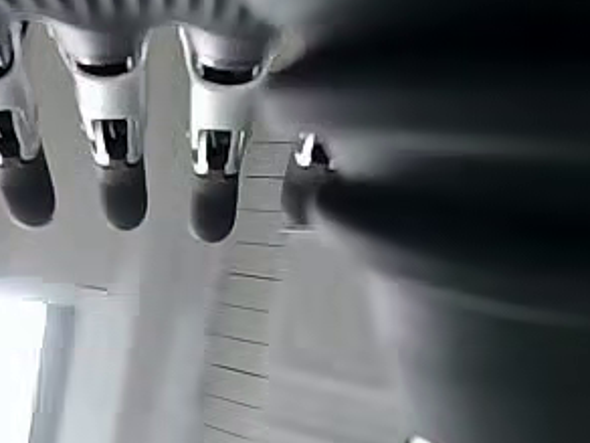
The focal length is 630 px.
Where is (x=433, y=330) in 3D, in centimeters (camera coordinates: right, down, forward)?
(1.4, 1.1, 6.3)

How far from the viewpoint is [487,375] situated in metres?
0.063

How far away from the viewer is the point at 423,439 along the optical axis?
73mm

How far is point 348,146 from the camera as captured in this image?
6.5 centimetres

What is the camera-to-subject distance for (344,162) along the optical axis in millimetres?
67

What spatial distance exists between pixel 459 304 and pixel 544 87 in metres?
0.019

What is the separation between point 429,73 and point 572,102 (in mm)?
11

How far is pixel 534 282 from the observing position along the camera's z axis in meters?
0.054

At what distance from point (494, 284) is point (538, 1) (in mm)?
21

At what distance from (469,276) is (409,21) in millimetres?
22

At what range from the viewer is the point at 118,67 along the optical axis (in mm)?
131

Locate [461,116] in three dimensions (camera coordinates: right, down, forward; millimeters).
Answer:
(13, -8, 56)

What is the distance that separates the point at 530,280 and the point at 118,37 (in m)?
0.086

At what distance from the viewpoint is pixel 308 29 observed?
6.6 centimetres

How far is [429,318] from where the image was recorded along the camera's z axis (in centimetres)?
6.3

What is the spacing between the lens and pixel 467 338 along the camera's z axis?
2.43 inches

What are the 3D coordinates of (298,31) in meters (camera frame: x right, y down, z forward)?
(0.000, -0.018, 0.068)
